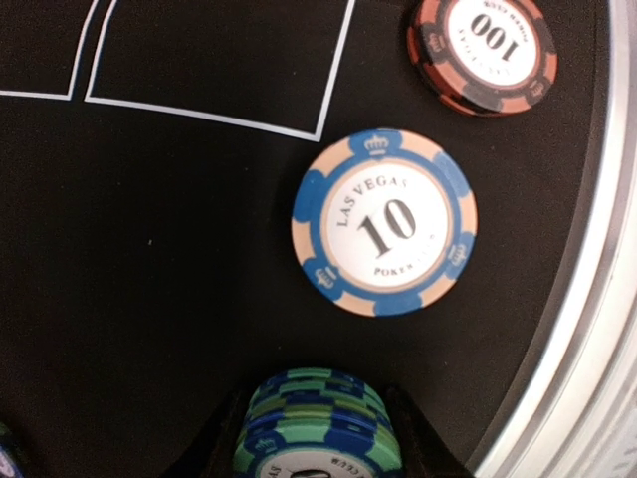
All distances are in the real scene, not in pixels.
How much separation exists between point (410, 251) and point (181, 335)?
0.067 metres

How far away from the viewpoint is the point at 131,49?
0.076m

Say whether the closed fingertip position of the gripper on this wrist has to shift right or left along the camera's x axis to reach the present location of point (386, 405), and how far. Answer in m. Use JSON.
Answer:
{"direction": "right", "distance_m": 0.019}

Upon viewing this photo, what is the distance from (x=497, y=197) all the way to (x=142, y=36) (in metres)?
0.108

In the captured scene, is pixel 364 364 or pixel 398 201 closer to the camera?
pixel 398 201

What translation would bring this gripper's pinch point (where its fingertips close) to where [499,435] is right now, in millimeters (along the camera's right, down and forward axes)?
(66, 21, 3)

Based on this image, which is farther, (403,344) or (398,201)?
(403,344)

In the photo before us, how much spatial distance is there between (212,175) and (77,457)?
13.7cm

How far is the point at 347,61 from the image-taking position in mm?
77

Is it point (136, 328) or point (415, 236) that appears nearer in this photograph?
point (415, 236)

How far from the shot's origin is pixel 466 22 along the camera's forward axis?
66 mm

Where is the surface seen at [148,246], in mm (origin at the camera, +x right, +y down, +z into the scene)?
(-46, 3, 86)

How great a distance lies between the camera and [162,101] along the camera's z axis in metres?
0.079

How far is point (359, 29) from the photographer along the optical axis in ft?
0.249

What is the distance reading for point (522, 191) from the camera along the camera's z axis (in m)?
0.082

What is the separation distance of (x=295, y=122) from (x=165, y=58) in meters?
0.041

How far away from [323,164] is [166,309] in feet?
0.198

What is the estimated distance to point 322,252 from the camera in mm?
69

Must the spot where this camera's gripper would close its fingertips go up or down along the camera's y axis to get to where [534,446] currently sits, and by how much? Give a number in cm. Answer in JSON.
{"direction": "down", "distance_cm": 3.3}

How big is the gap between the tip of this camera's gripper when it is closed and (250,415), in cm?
2.8

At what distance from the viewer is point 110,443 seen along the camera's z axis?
9.7cm

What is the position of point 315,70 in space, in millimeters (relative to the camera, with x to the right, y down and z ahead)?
(0, -41, 78)

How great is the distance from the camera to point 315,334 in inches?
3.49

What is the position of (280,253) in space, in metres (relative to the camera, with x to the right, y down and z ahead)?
(-0.009, 0.005, 0.085)

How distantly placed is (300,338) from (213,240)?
35 mm
